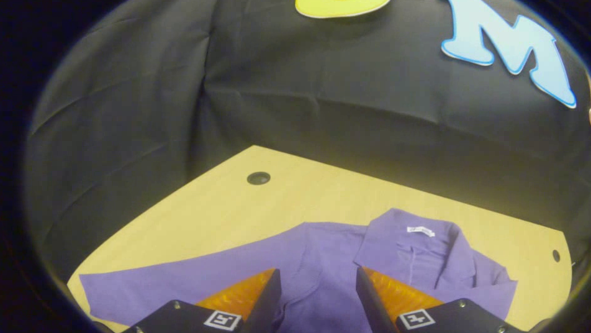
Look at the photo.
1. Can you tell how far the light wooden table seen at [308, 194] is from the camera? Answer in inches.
15.6 inches
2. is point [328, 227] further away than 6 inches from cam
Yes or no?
yes
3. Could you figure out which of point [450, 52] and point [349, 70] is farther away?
point [349, 70]
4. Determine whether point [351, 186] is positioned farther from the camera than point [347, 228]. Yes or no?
yes
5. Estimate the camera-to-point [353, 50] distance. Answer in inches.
14.4 inches
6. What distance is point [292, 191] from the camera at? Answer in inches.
16.1 inches
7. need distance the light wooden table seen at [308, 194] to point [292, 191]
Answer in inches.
1.4 inches
